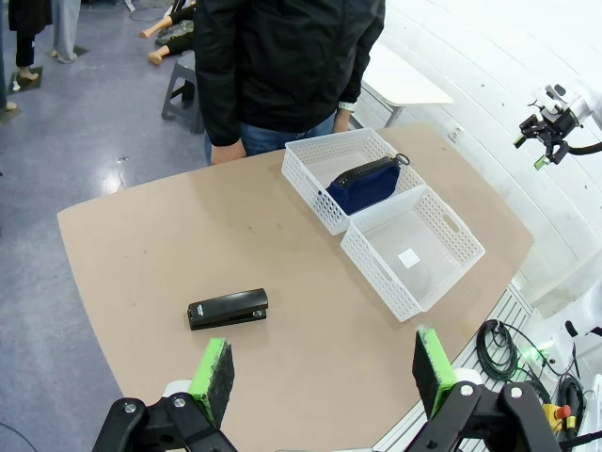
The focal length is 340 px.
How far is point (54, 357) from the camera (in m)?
1.003
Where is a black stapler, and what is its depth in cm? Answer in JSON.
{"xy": [228, 307], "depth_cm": 46.5}
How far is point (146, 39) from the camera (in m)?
2.537
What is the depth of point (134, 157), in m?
1.731
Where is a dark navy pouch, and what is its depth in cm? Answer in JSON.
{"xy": [367, 184], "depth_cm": 70.4}
